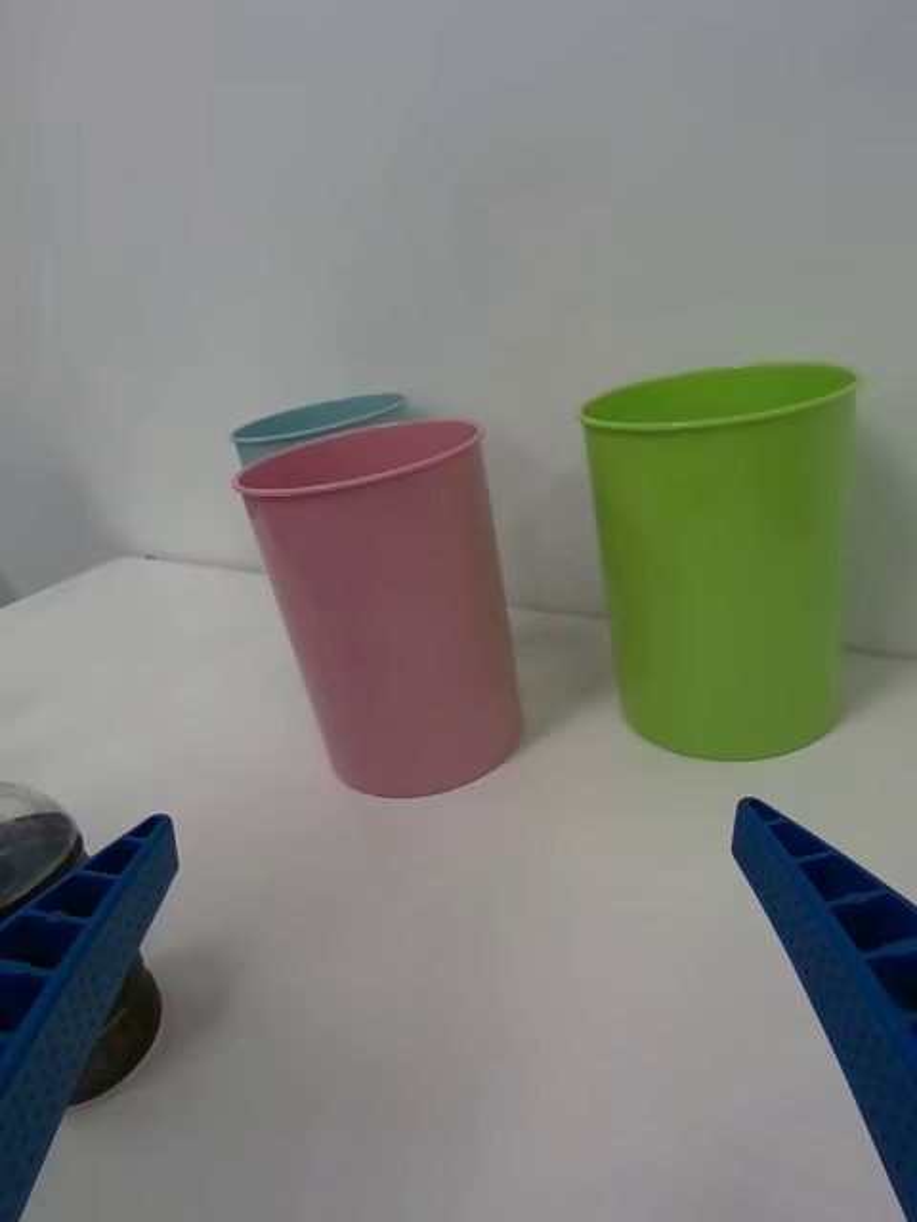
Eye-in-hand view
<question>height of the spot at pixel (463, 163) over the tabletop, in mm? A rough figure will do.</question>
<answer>391 millimeters</answer>
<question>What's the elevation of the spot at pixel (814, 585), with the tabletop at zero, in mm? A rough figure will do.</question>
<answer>111 millimeters</answer>
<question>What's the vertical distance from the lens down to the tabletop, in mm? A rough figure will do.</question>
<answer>312 millimeters</answer>
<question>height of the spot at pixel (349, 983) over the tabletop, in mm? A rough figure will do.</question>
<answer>0 millimeters</answer>
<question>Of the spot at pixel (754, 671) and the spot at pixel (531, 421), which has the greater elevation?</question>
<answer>The spot at pixel (531, 421)</answer>
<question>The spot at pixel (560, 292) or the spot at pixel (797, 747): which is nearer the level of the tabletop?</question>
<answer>The spot at pixel (797, 747)</answer>
